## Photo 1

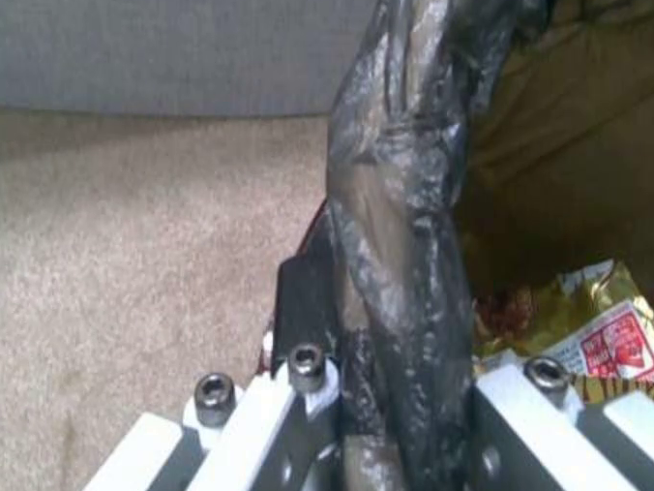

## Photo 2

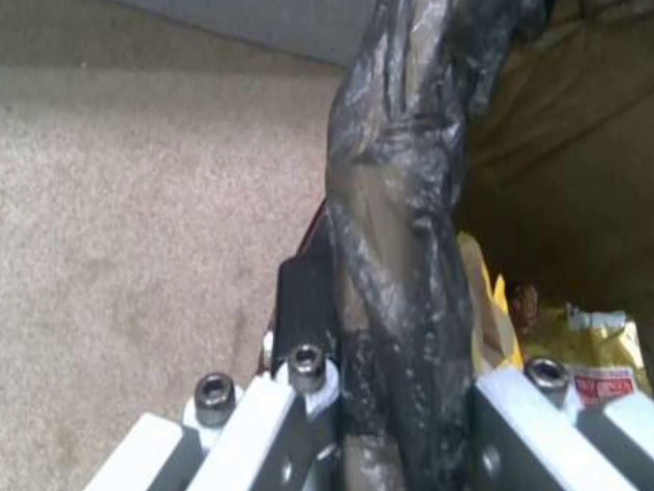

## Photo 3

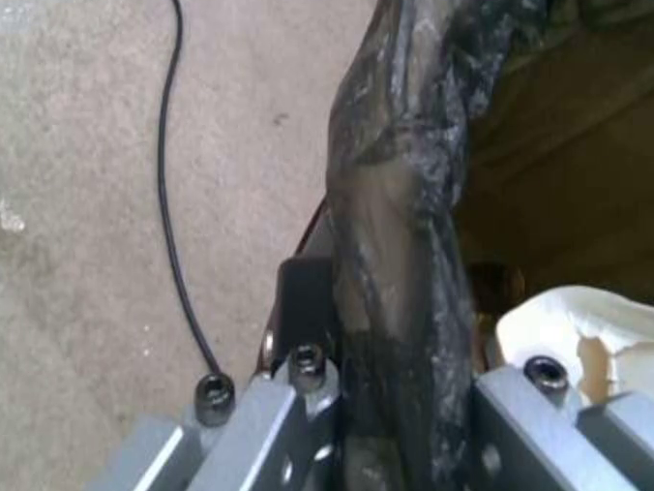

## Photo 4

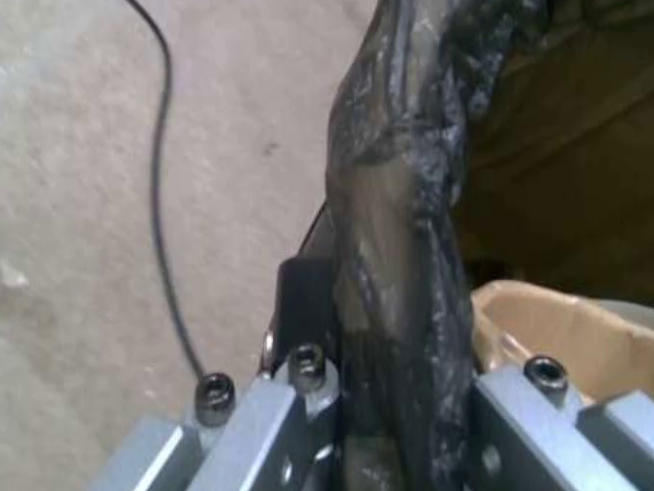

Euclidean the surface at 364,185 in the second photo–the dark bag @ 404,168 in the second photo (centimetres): 0.9
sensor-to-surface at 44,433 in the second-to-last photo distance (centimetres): 41.2
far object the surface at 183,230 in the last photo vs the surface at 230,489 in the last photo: surface at 183,230 in the last photo
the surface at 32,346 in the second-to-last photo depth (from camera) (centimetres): 43.7
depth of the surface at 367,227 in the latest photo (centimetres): 10.1
